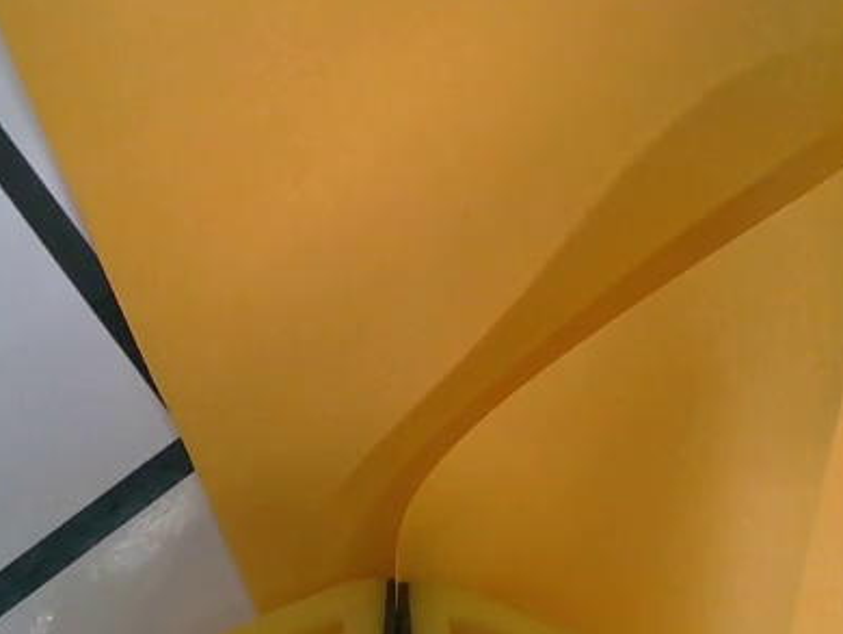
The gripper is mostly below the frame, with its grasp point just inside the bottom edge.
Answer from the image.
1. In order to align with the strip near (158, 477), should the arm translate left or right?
I'd say left.
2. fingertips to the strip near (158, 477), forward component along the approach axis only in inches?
Something like 0.3 in.
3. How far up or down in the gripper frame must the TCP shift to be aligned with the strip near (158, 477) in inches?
Should be 0.5 in up.
